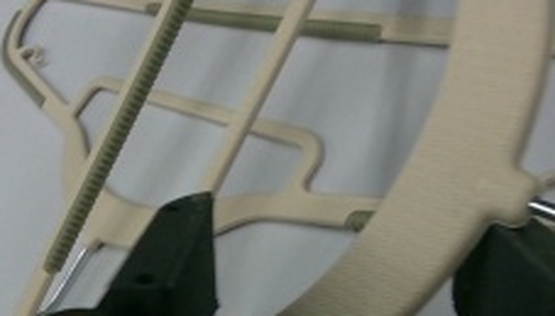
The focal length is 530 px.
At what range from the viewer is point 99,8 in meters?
0.337

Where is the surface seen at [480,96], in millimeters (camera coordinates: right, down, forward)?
(33, -10, 87)

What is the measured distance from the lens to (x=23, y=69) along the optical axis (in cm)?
33.1

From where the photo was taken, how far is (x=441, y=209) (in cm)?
8.6

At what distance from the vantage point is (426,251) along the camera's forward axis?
0.085 metres

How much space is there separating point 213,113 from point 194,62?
42 mm

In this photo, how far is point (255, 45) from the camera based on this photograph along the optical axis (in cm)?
24.2

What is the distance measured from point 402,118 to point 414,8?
0.053m

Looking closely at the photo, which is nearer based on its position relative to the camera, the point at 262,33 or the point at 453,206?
the point at 453,206

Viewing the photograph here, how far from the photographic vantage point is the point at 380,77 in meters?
0.197

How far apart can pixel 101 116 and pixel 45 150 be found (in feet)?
0.118

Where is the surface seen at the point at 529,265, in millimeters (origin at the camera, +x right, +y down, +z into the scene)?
(36, 15, 73)

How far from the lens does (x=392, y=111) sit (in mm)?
185

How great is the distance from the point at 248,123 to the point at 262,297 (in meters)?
0.074

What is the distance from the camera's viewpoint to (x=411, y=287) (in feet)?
0.279

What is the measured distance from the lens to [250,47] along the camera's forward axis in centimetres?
24.3

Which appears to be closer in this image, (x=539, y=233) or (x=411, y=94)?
(x=539, y=233)

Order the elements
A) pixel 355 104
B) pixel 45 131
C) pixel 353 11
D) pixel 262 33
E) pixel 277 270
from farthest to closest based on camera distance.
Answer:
pixel 45 131
pixel 262 33
pixel 353 11
pixel 355 104
pixel 277 270

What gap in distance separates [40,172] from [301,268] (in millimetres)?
163

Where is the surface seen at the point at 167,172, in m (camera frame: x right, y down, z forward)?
(-0.046, 0.006, 0.223)

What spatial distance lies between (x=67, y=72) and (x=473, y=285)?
0.916 ft

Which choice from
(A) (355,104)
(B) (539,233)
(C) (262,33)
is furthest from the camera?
(C) (262,33)

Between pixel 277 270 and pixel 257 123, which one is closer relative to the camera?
pixel 277 270
